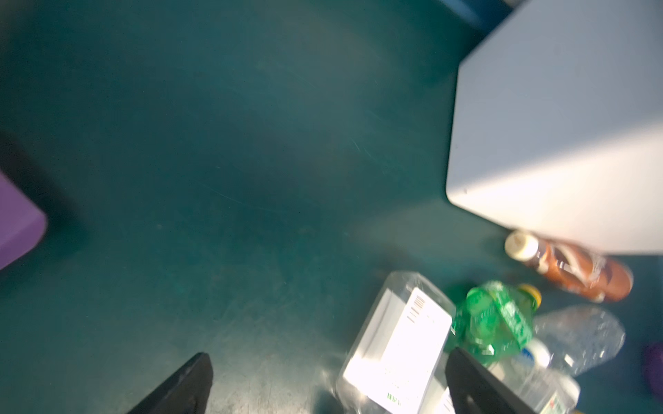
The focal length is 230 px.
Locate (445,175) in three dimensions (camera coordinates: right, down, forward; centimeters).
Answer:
(14.8, -5.6, 28.9)

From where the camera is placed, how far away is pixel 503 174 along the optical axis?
217 millimetres

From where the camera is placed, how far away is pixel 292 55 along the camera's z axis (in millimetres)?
231

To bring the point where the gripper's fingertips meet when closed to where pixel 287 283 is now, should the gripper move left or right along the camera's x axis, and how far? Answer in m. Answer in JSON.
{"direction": "left", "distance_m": 0.035}

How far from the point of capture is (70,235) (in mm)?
157

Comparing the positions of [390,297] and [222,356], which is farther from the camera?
[390,297]

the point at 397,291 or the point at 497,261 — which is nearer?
the point at 397,291

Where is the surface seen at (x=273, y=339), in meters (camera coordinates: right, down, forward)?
(-0.046, 0.092, 0.197)

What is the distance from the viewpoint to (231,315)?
0.616ft

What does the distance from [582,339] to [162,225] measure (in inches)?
17.52

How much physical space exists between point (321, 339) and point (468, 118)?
0.919ft

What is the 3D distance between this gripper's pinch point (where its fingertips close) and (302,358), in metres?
0.127

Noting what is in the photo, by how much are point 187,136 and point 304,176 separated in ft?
0.333

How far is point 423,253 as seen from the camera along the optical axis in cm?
26.5

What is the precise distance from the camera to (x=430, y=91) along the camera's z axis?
29.4 centimetres

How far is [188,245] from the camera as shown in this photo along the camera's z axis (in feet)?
0.596

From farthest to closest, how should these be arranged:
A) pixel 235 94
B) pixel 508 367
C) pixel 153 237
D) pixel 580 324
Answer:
pixel 580 324
pixel 508 367
pixel 235 94
pixel 153 237

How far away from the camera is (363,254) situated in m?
0.237

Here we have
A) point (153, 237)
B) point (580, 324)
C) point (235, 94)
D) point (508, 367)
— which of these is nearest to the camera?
point (153, 237)

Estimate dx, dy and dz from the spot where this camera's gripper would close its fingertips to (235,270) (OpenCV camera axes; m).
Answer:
(-0.075, -0.015, 0.098)

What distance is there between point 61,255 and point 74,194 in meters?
0.039

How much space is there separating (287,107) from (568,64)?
0.237m

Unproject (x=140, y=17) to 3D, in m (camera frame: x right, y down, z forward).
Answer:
(-0.150, -0.155, 0.186)

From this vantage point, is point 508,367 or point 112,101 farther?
point 508,367

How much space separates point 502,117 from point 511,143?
0.110 feet

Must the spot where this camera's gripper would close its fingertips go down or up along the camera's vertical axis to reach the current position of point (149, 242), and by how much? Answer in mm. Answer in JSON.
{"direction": "up", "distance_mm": 38}

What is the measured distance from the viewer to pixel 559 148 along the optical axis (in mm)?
180
